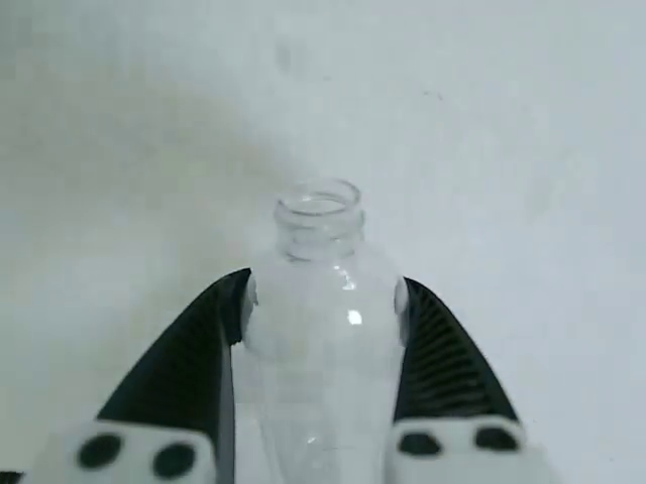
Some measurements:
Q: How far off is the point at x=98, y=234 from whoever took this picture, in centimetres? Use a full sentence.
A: From the viewpoint of this photo, the point at x=98, y=234 is 16.1 centimetres away.
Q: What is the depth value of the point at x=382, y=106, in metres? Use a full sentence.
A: The range from the camera to the point at x=382, y=106 is 0.165 metres.
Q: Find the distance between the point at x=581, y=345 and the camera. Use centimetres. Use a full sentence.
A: The point at x=581, y=345 sits 20.3 centimetres from the camera.
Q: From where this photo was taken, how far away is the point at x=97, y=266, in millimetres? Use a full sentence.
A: Relative to the camera, the point at x=97, y=266 sits at a depth of 164 millimetres.
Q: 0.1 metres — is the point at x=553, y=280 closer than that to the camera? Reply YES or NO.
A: NO.
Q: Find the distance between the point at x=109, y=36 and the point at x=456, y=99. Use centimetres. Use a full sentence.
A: The point at x=109, y=36 and the point at x=456, y=99 are 12.0 centimetres apart.
